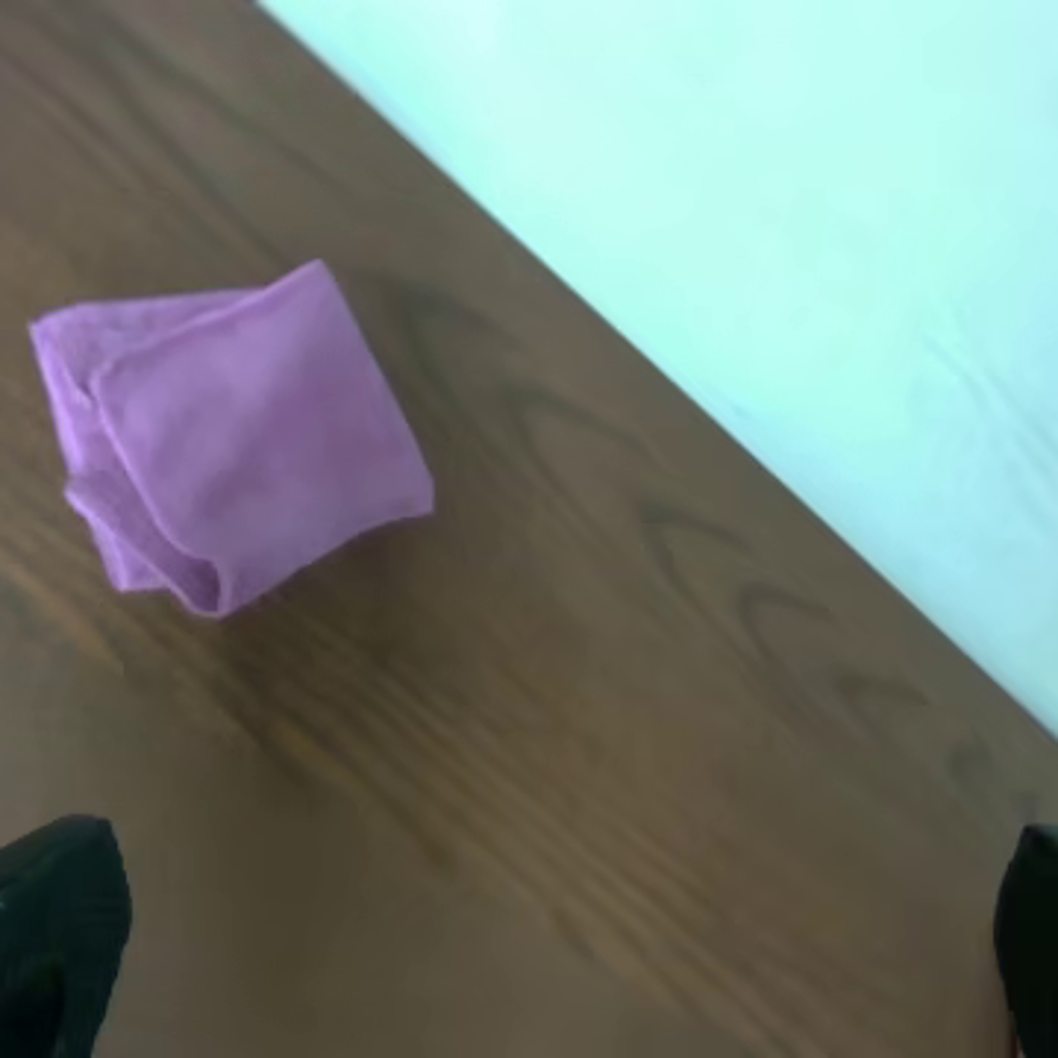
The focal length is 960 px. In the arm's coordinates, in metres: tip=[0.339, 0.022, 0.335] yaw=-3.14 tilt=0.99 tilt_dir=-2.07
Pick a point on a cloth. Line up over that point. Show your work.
Cloth: pixel (242, 456)
Where the gripper would land: (7, 886)
Gap right in the picture: about 0.053 m
Gap up in the picture: about 0.177 m
Picture right, in the arm's axes = (cos(yaw), sin(yaw)) = (cos(-3.14), sin(-3.14)) = (-1.000, -0.002)
Picture up, in the arm's axes = (-sin(yaw), cos(yaw)) = (0.002, -1.000)
Move = gap right * picture right + gap up * picture up = 0.053 * (-1.000, -0.002) + 0.177 * (0.002, -1.000) = (-0.053, -0.177) m
Target = tip + move = (0.339, 0.022) + (-0.053, -0.177) = (0.286, -0.155) m
Length of the move = sqrt((-0.053)^2 + (-0.177)^2) = 0.185 m
Already lined up (within 0.02 m)? 0.185 >= 0.02, so no
